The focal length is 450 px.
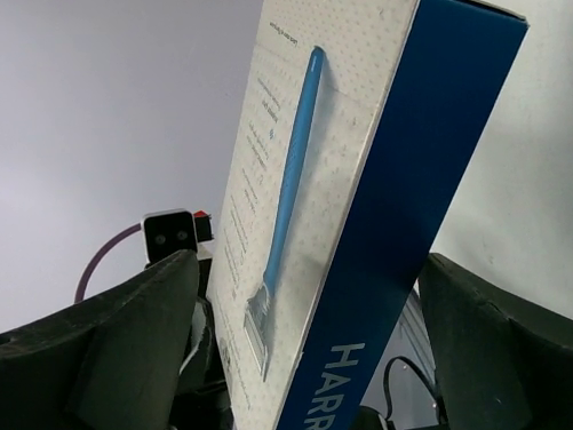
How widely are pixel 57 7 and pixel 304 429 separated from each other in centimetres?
62.0

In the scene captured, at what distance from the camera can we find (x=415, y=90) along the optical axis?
3.65 inches

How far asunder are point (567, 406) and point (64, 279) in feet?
2.382

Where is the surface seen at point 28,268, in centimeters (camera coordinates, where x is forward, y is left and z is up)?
(67.6, 37.7, -7.7)

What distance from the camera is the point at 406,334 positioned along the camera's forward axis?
68.4 cm

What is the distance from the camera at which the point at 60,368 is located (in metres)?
0.071

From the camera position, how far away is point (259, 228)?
17.9 cm

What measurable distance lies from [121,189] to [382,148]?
603 mm

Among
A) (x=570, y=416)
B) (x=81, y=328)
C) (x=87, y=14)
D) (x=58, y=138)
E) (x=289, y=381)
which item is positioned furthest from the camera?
(x=58, y=138)

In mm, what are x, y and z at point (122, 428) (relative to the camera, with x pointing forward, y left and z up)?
(94, 33, -43)

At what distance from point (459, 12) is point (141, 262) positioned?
25.60 inches

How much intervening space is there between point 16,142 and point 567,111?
65.5cm

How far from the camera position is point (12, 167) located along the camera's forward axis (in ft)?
2.079

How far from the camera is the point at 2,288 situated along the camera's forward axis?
2.245ft

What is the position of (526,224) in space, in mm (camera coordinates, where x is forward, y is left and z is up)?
(276, -151, -6)

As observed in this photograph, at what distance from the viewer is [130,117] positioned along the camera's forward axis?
0.619 meters

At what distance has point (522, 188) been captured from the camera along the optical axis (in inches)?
10.79

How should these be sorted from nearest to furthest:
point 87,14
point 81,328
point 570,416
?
1. point 570,416
2. point 81,328
3. point 87,14

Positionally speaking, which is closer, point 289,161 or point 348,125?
point 348,125

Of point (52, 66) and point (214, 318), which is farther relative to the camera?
point (52, 66)

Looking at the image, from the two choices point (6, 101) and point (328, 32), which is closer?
point (328, 32)

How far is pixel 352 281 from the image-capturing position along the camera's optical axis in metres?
0.121

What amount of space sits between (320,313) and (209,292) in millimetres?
150
